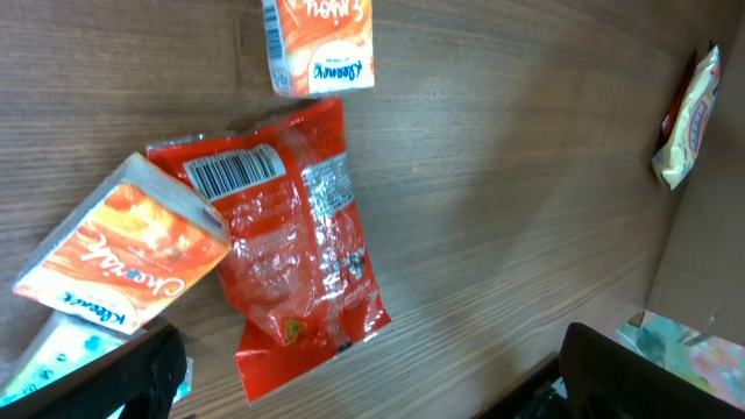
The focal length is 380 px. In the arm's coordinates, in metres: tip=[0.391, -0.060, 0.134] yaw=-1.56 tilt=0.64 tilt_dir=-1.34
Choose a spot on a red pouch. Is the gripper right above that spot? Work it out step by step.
Red pouch: at (270, 175)
Where the gripper would land: (232, 217)
Gap right in the image ≈ 0.021 m
Gap up in the image ≈ 0.018 m
Image right, in the arm's axes = (cos(yaw), sin(yaw)) = (cos(-1.56), sin(-1.56)) = (0.011, -1.000)
Image up, in the arm's axes = (-sin(yaw), cos(yaw)) = (1.000, 0.011)
Move = gap right × image right + gap up × image up = 0.021 × (0.011, -1.000) + 0.018 × (1.000, 0.011) = (0.018, -0.021) m
New position = tip + move = (0.391, -0.060) + (0.018, -0.021) = (0.409, -0.081) m
Length of the move = √(0.018² + (-0.021)²) = 0.028 m
Lined up (within 0.02 m)? 0.028 ≥ 0.02, so no
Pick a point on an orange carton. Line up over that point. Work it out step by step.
Orange carton: at (141, 240)
Where the gripper would land: (232, 217)
Gap right in the image ≈ -0.039 m
Gap up in the image ≈ 0.000 m
Image right, in the arm's axes = (cos(yaw), sin(yaw)) = (cos(-1.56), sin(-1.56)) = (0.011, -1.000)
Image up, in the arm's axes = (-sin(yaw), cos(yaw)) = (1.000, 0.011)
Move = gap right × image right + gap up × image up = -0.039 × (0.011, -1.000) + 0.000 × (1.000, 0.011) = (0.000, 0.039) m
New position = tip + move = (0.391, -0.060) + (0.000, 0.039) = (0.391, -0.021) m
Length of the move = √(0.000² + 0.039²) = 0.039 m
Lined up before moving (within 0.02 m)? 0.039 ≥ 0.02, so no
